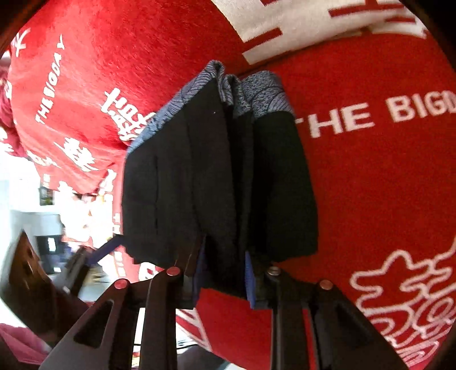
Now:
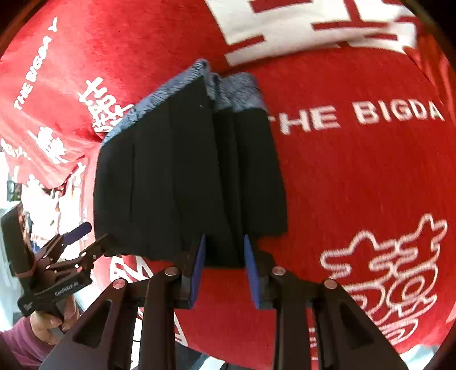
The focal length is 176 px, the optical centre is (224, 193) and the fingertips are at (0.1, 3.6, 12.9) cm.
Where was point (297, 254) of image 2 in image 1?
[327, 274]
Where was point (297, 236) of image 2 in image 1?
[328, 254]
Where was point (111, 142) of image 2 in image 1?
[135, 153]
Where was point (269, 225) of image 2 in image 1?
[297, 241]
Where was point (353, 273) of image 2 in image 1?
[383, 295]
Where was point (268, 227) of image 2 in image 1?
[295, 244]
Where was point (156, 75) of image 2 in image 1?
[174, 82]
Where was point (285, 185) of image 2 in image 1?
[315, 197]
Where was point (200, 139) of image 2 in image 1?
[218, 149]
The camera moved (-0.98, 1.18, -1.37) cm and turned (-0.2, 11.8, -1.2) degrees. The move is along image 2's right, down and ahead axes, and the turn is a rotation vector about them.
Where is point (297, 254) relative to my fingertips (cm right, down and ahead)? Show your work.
Match in image 1: (327, 274)
Lens distortion: too large to triangulate
Depth by eye ≈ 15.0 cm
Right of the camera ≈ 6.9 cm
Down from the camera ≈ 5.9 cm
Offset = (right, down, depth) - fingertips = (6.9, 5.9, 15.0) - (0.1, 3.6, 12.9) = (6.8, 2.3, 2.1) cm
Between the fingers? no
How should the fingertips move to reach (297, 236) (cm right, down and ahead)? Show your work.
Match in image 1: (328, 254)
Lens distortion: too large to triangulate
Depth by eye ≈ 15.3 cm
Right of the camera ≈ 7.0 cm
Down from the camera ≈ 4.1 cm
Offset = (right, down, depth) - fingertips = (7.0, 4.1, 15.3) - (0.1, 3.6, 12.9) = (6.9, 0.5, 2.4) cm
Between the fingers? no
